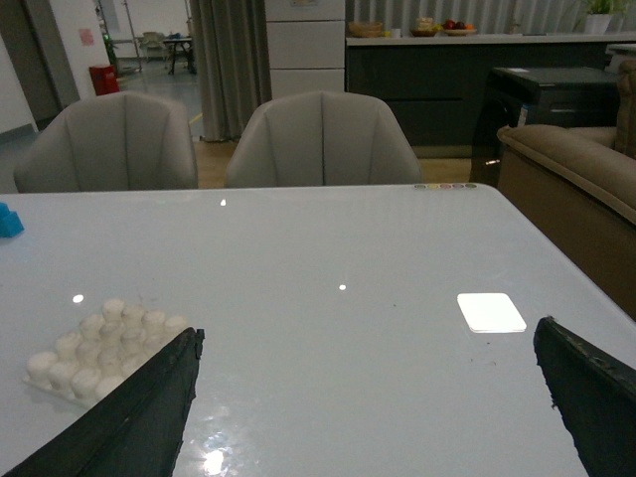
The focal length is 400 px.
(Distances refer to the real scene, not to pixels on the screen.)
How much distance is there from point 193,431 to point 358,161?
76.4 centimetres

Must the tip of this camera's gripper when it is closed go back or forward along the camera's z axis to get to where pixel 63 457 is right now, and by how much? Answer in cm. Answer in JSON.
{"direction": "back", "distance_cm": 3.9}

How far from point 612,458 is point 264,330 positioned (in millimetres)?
435

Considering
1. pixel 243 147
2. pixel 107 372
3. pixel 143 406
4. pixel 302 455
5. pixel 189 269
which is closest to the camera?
pixel 143 406

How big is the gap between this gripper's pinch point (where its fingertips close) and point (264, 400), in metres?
0.333

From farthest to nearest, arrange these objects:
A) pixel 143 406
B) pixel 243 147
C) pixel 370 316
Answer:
1. pixel 243 147
2. pixel 370 316
3. pixel 143 406

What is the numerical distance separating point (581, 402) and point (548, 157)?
1535 millimetres

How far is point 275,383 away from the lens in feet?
1.366

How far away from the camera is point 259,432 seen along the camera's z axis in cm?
36.6

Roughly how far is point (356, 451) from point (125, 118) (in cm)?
98.4

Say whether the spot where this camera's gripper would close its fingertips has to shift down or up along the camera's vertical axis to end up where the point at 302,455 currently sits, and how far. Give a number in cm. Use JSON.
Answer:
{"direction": "down", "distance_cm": 16.5}

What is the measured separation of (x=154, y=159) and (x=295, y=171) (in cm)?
35.9

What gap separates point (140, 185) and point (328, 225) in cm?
56.4

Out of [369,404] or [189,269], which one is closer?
[369,404]

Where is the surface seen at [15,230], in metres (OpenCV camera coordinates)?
(-0.551, -0.024, 0.711)

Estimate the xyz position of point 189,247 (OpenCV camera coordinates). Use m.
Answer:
(-0.219, 0.008, 0.669)

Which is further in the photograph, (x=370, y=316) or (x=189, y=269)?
(x=189, y=269)

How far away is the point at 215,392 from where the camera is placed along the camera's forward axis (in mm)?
406

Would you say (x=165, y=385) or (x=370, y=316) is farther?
(x=370, y=316)

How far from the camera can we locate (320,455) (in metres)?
0.348

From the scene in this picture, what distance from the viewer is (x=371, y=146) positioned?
3.236ft

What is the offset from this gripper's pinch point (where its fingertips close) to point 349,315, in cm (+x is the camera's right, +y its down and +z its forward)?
(3.1, 7.1, 41.2)

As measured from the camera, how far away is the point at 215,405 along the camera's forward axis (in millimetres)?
391

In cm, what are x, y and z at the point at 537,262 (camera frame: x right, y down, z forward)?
(34.0, 3.0, 61.3)

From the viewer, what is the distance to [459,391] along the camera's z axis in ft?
1.331

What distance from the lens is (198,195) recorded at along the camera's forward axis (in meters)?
0.870

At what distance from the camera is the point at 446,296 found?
1.782 ft
